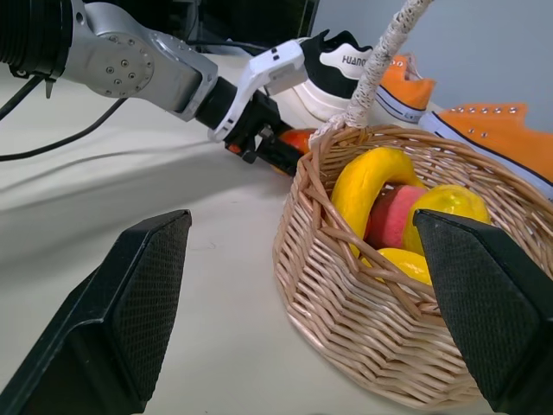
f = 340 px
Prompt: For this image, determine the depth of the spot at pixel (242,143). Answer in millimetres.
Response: ~338 mm

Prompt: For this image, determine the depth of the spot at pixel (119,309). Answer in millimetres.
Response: ~59 mm

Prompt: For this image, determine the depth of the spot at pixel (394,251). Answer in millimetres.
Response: ~225 mm

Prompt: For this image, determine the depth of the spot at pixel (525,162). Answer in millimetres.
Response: ~349 mm

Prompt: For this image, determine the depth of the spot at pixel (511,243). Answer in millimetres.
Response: ~72 mm

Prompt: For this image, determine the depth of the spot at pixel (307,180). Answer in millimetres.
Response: ~219 mm

